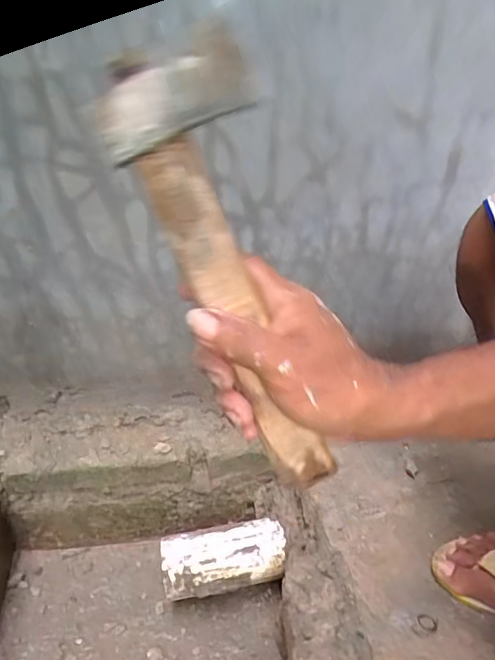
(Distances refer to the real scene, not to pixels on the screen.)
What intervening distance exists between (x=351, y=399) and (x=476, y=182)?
1.992 feet

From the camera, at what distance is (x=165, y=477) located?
0.822 meters

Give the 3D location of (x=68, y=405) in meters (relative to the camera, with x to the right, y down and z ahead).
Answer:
(-0.289, 0.122, 0.819)

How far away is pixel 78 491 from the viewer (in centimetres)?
80.2

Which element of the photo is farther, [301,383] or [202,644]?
[202,644]

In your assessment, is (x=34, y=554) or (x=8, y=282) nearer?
(x=8, y=282)

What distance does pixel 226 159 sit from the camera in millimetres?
647

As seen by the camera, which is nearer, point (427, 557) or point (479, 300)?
point (479, 300)

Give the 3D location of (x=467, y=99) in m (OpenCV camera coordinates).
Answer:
(0.299, -0.315, 0.691)

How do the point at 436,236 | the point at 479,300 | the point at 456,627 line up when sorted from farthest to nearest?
the point at 436,236 > the point at 456,627 > the point at 479,300

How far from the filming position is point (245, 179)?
0.738 meters

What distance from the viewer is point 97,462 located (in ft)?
2.562

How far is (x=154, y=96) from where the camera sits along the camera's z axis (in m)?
0.250

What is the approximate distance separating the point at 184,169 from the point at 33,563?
0.803 meters

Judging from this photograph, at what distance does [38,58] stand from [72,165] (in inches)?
4.89

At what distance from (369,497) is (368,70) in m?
0.583

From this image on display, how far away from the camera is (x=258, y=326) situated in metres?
0.284

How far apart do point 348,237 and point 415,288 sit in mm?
152

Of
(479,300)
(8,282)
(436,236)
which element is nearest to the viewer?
(479,300)

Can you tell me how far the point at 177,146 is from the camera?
26.4 centimetres

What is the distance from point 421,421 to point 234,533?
55.1 cm

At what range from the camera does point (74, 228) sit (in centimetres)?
66.0

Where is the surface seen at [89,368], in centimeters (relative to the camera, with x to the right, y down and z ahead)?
(-24.9, 6.0, 80.0)
